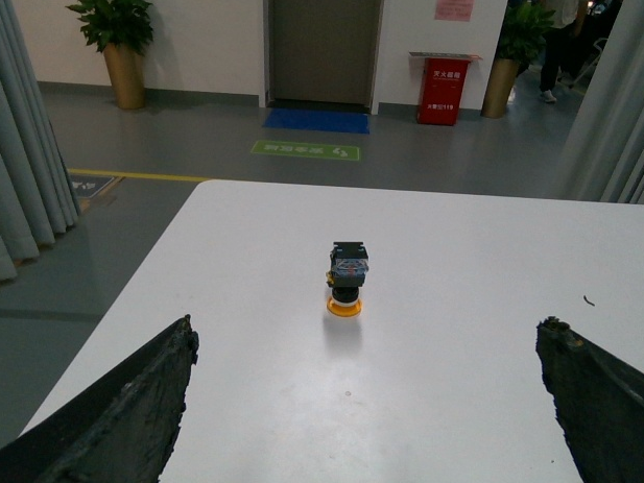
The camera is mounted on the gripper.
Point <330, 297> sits 45.5cm from the camera.
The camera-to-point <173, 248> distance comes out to 55.1cm.
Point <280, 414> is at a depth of 32.8cm.
